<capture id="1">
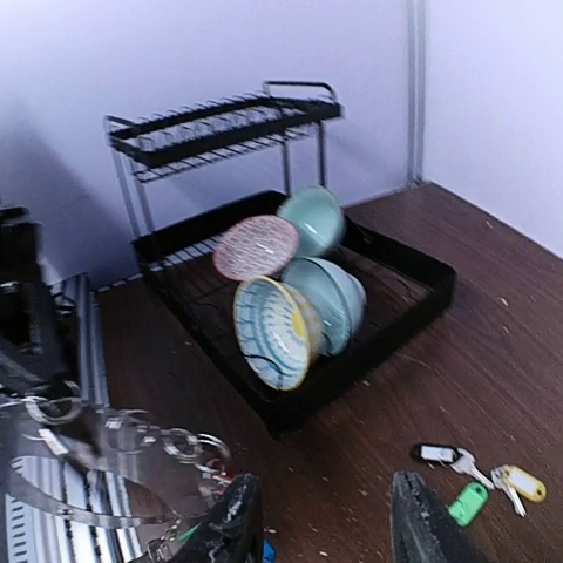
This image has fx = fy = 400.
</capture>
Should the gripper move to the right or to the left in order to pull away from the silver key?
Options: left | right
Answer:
left
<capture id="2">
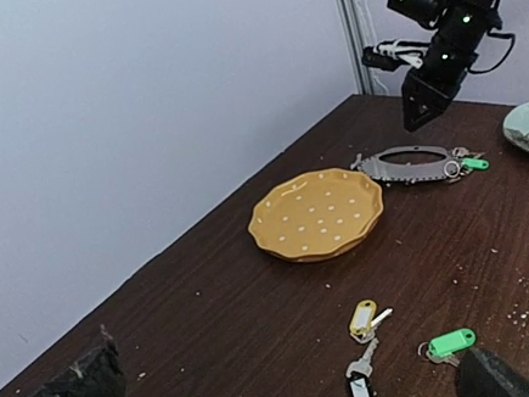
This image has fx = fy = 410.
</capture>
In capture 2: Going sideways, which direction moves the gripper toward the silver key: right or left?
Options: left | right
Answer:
right
